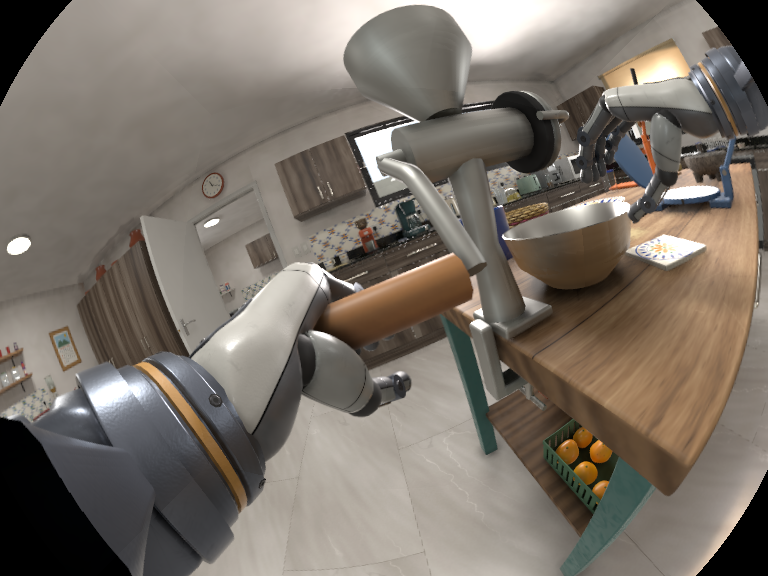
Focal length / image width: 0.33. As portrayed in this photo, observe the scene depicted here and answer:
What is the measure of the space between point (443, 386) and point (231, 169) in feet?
9.486

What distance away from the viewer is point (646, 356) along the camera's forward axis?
0.109m

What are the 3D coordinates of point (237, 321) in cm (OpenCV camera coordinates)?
(-5.4, 1.2, 8.3)

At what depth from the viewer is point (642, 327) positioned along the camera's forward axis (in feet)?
0.438

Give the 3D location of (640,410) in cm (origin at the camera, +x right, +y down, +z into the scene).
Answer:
(14.8, 7.1, 8.2)

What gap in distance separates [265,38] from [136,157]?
142.4 centimetres

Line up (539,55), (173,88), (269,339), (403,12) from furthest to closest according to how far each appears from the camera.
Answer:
(539,55), (173,88), (403,12), (269,339)

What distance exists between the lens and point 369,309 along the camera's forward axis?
0.120 meters

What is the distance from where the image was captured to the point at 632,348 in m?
0.125

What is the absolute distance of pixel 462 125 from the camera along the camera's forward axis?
199 millimetres

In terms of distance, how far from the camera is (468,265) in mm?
130

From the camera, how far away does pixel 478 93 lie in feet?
7.840

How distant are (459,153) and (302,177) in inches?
86.62

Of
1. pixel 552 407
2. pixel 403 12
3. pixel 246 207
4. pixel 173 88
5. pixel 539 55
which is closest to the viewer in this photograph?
pixel 403 12

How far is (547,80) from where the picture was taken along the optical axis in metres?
2.420

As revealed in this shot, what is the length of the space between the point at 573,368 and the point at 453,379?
1.535 metres

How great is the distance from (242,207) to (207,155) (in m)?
2.176

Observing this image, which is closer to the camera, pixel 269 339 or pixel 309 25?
pixel 269 339

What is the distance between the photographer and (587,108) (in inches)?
79.05

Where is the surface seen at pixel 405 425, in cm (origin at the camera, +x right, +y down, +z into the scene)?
(12.2, 78.0, 130.5)

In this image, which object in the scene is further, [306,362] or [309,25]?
[309,25]

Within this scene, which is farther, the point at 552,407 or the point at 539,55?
the point at 539,55

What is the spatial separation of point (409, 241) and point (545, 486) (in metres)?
1.780
